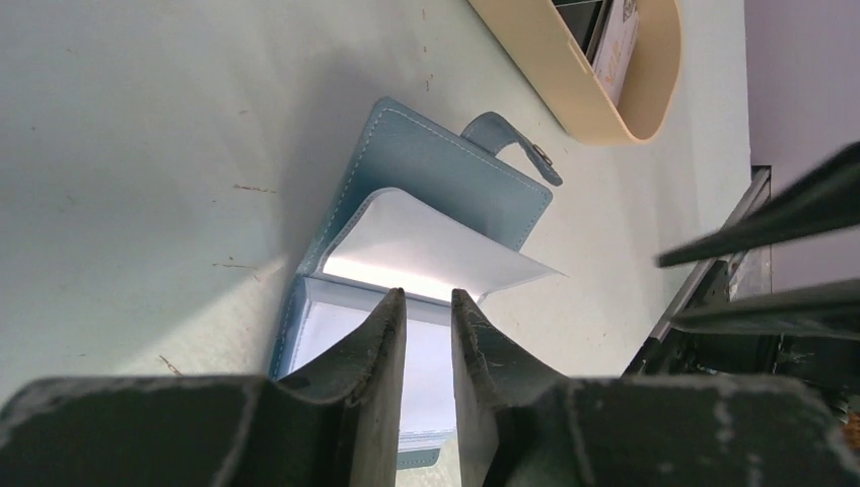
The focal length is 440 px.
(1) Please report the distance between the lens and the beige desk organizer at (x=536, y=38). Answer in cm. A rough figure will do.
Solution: 21
